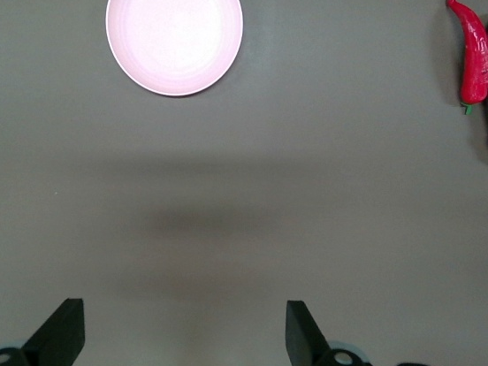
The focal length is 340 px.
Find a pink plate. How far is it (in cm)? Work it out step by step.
Position in the image: (174, 26)
Edges: (106, 28), (242, 28)
Size in pixels = 242 − 106 = 136 px
True size ≈ 19.6 cm
Distance from the camera = focal length × true size / size in pixels = 340 × 19.6 / 136 = 49.0 cm
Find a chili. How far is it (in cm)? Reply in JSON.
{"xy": [471, 52], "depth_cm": 49.1}
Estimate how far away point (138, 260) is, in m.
0.600
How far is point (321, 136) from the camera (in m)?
0.548
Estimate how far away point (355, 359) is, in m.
0.102
